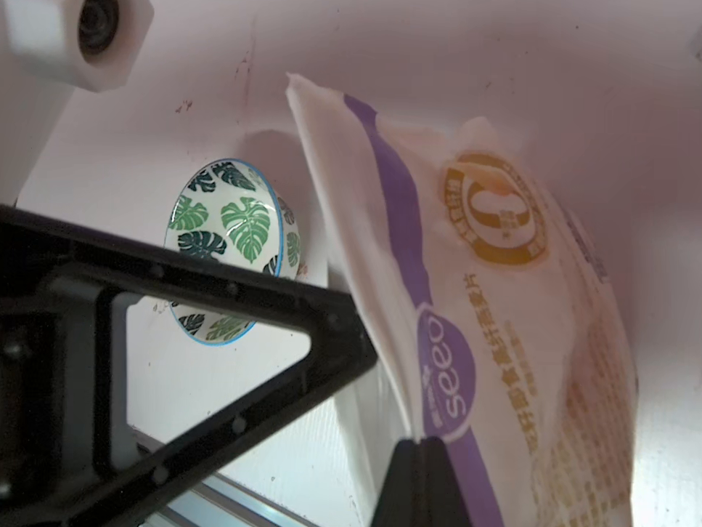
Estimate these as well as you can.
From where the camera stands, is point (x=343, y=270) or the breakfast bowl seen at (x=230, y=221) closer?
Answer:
Closer: point (x=343, y=270)
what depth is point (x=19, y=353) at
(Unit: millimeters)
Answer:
The camera is 102 millimeters from point (x=19, y=353).
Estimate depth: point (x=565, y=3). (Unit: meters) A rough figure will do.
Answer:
Estimated at 0.27 meters.
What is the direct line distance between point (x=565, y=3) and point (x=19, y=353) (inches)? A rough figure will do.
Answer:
12 inches or so.
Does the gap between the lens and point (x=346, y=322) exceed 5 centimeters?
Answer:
Yes.
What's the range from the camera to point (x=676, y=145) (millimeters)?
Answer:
Depth: 235 millimeters.
